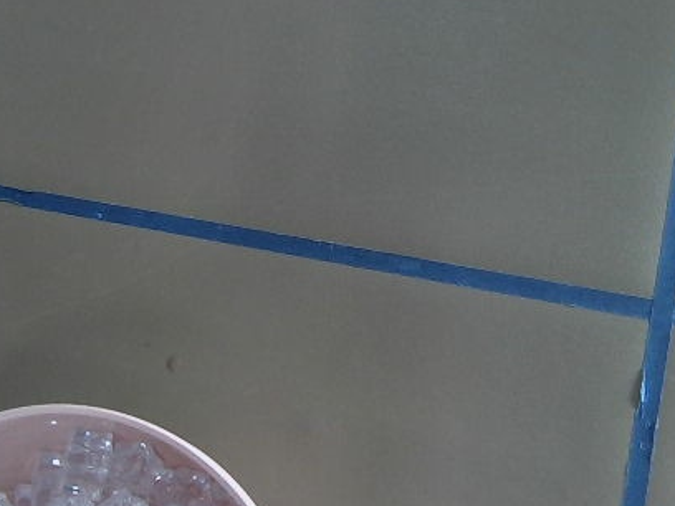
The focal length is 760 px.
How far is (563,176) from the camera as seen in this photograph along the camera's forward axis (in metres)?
0.398

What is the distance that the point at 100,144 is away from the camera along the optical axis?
1.367 feet

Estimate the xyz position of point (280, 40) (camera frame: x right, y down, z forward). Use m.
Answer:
(-0.031, -0.116, 0.418)

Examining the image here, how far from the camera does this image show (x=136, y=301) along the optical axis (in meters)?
0.403

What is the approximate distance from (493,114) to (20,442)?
0.926ft

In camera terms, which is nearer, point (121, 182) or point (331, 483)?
point (331, 483)

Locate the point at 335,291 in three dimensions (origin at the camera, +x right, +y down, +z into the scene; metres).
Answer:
(-0.001, 0.020, 0.397)

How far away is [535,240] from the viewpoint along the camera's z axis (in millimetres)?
395

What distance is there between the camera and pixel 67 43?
0.426 metres

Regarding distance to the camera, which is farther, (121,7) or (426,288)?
(121,7)

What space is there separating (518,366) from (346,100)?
163 mm

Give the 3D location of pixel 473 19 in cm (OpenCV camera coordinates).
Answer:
(7.2, -12.4, 41.3)

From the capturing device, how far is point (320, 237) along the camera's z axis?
1.318 feet

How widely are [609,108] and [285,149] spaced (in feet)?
0.547

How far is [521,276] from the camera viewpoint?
15.46 inches

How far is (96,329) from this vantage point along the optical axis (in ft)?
1.319

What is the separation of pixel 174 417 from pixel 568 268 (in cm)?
21.4

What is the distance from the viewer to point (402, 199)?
1.319ft

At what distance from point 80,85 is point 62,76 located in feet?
0.040

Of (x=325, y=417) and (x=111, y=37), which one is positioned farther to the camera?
(x=111, y=37)

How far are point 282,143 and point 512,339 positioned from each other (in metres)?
0.156
